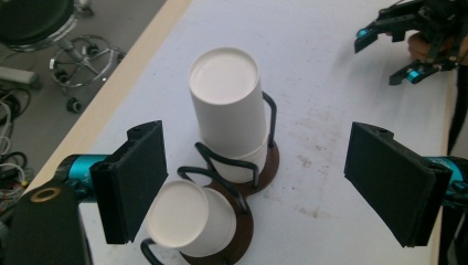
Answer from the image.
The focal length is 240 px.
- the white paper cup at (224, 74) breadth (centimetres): 5.7
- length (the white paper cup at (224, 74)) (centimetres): 10.3
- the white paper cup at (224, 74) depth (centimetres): 19.2
